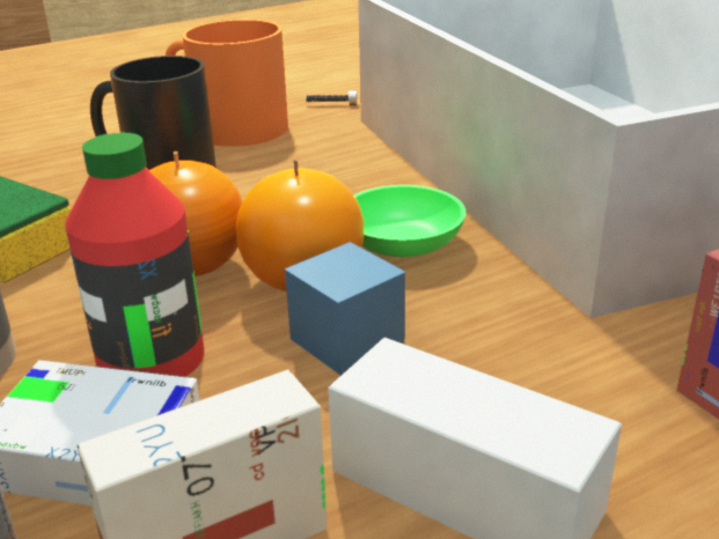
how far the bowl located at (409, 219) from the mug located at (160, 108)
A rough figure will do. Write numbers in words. twenty centimetres
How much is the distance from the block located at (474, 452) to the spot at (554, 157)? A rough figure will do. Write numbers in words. twenty-three centimetres
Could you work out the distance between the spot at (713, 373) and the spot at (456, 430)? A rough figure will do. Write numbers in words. fifteen centimetres
